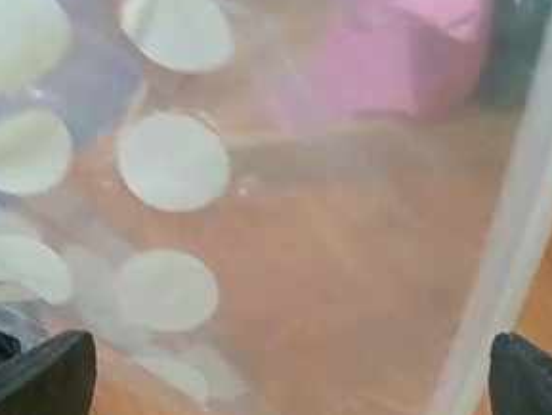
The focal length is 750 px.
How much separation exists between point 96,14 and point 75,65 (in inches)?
0.57

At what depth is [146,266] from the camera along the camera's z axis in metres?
0.208

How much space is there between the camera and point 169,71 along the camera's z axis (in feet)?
0.570

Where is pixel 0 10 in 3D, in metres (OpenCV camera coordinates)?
(-0.060, -0.043, 0.170)

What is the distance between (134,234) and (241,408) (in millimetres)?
72

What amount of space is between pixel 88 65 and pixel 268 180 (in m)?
0.050

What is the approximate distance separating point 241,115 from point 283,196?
0.076 feet

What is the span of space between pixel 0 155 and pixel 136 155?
0.035 metres

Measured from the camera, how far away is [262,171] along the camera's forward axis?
0.184 m

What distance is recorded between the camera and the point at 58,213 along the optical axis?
0.203 meters

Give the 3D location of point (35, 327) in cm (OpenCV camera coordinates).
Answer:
(-7.6, 3.8, 23.8)

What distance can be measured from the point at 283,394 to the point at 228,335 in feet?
0.095

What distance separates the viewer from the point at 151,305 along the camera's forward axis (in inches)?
8.51

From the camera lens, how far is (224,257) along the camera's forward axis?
202mm

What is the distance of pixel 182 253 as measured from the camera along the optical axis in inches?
8.03

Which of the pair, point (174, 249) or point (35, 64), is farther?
point (174, 249)

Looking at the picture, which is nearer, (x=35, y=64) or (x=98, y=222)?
(x=35, y=64)

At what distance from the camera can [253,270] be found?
20.3cm

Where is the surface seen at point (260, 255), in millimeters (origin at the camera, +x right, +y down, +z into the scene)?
(-4, 13, 199)

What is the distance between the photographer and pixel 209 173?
0.188 metres
